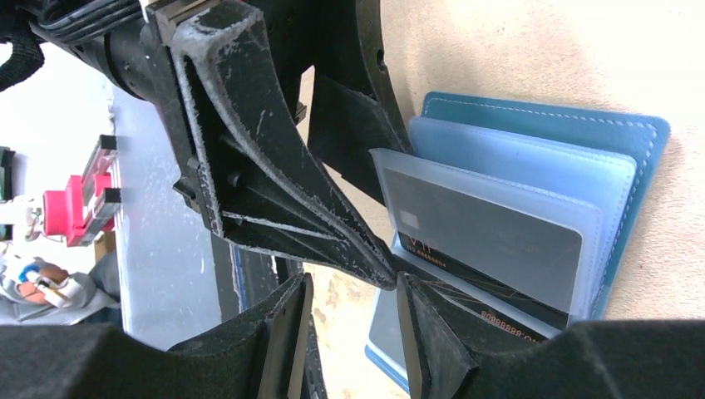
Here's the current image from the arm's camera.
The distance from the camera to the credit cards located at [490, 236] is 13.7 centimeters.
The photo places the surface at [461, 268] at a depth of 15.8 centimeters.
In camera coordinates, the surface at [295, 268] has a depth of 28.6 centimeters.
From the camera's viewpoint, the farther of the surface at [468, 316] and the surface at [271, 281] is the surface at [271, 281].
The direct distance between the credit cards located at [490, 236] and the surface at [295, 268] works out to 18.4 centimeters.
